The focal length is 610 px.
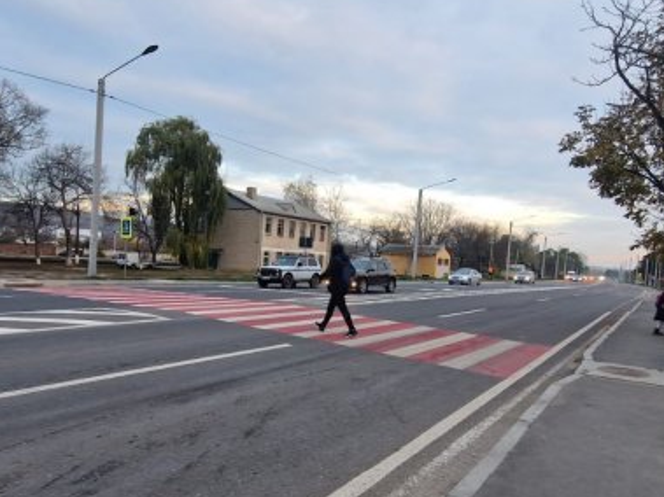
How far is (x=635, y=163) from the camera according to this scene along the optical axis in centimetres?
1688

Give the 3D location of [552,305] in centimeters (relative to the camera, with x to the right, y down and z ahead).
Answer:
(961, 251, 2633)

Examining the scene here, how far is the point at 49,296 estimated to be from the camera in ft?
56.8

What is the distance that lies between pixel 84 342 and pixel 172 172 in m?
39.9

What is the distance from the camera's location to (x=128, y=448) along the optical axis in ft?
15.2

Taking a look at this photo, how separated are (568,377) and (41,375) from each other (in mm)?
7057

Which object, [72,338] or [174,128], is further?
[174,128]

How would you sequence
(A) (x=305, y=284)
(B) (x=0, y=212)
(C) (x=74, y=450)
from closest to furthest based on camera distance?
1. (C) (x=74, y=450)
2. (A) (x=305, y=284)
3. (B) (x=0, y=212)

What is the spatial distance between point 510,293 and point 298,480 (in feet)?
110

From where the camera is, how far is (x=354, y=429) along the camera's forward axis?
219 inches

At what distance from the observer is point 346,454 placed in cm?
488

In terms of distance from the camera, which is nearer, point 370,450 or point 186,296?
point 370,450

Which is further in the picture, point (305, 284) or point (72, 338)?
point (305, 284)

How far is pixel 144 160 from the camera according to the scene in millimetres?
47998

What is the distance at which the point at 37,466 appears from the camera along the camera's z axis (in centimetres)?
416

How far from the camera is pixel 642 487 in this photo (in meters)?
4.36

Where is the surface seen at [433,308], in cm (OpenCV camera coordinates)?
(330, 198, 1964)

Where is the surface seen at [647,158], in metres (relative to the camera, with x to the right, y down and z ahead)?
(8.86, -2.51, 17.15)

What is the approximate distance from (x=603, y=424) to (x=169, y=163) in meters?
45.3

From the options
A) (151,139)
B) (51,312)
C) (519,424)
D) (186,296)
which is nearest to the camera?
(519,424)

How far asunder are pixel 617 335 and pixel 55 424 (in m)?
14.2

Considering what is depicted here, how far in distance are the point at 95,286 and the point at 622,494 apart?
22673 millimetres

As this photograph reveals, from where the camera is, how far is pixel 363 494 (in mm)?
4094
